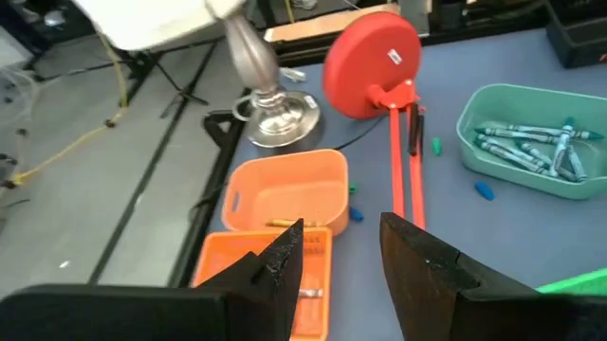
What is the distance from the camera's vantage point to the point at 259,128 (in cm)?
49.3

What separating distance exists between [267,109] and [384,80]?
0.174 meters

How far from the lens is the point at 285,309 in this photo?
7.3cm

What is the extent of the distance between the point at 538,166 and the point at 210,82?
2.299 m

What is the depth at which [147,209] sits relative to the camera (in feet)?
5.618

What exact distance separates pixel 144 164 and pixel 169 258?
0.779m

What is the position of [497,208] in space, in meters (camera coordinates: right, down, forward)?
(0.216, 0.040, 0.344)

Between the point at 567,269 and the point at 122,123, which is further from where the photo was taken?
the point at 122,123

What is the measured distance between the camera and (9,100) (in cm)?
331.7

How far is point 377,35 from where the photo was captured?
1.254 feet

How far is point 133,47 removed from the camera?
0.926 ft

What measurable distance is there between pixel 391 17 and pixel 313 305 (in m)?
0.361

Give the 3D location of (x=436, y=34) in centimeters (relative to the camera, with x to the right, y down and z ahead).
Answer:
(22.9, -24.4, 53.5)

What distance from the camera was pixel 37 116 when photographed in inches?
114.60

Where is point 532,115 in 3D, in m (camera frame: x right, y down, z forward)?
(0.282, -0.073, 0.379)

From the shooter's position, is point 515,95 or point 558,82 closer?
point 515,95

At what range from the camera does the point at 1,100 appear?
10.742ft

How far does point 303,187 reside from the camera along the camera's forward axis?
436 mm

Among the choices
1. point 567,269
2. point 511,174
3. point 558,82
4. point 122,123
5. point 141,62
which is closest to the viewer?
point 567,269

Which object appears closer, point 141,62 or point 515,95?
point 515,95

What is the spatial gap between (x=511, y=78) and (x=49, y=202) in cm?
260.0

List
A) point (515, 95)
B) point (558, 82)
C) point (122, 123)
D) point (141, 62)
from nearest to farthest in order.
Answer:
point (515, 95)
point (558, 82)
point (122, 123)
point (141, 62)

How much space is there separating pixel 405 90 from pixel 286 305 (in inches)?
14.89
